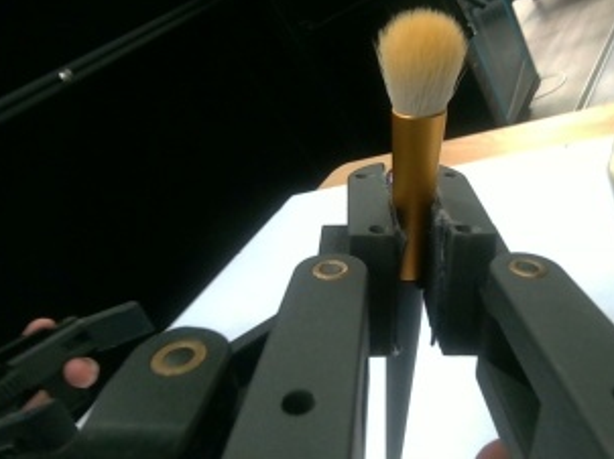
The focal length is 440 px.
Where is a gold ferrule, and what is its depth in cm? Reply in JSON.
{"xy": [417, 130], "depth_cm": 8.8}
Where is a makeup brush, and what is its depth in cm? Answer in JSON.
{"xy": [421, 47], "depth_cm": 7.9}
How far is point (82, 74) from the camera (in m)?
1.070
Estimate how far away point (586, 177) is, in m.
0.346
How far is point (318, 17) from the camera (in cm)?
142.7
